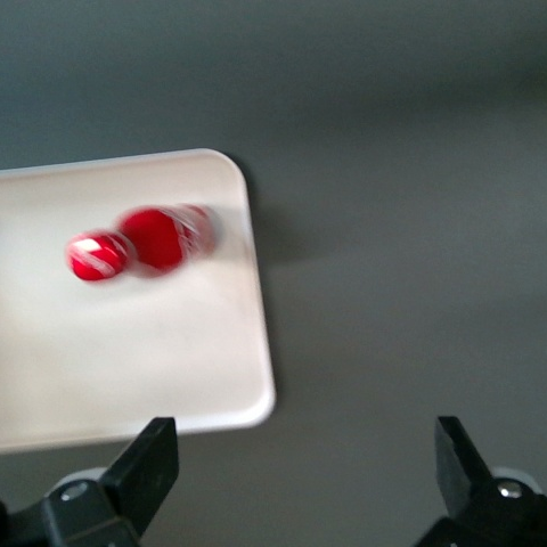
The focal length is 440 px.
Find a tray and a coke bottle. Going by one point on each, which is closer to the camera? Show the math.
Tray: pixel (107, 365), depth ~ 42.1 cm
Coke bottle: pixel (158, 238), depth ~ 27.9 cm
Comparison: 27.9 < 42.1
Answer: coke bottle
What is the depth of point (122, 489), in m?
0.106
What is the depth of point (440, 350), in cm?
43.1
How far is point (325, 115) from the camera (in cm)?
39.7
